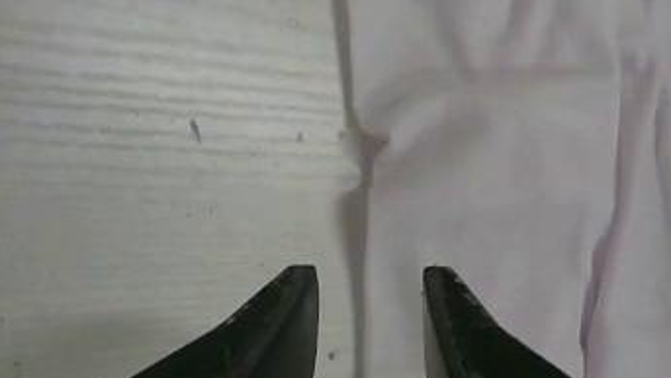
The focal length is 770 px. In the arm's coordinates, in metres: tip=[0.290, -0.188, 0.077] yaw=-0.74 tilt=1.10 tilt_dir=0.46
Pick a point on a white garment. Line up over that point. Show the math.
White garment: pixel (572, 49)
Spot straight below the gripper: (233, 282)
Offset right in the image ≈ 0.126 m
Offset up in the image ≈ 0.083 m
Image right, in the arm's axes = (cos(yaw), sin(yaw)) = (cos(-0.74), sin(-0.74)) = (0.738, -0.674)
Image up, in the arm's axes = (-sin(yaw), cos(yaw)) = (0.674, 0.738)
Move = offset right × image right + offset up × image up = 0.126 × (0.738, -0.674) + 0.083 × (0.674, 0.738) = (0.149, -0.024) m
New position = tip + move = (0.290, -0.188) + (0.149, -0.024) = (0.439, -0.212) m
Distance to move = √(0.149² + (-0.024)²) = 0.151 m
Lined up before moving (within 0.02 m)? 0.151 ≥ 0.02, so no
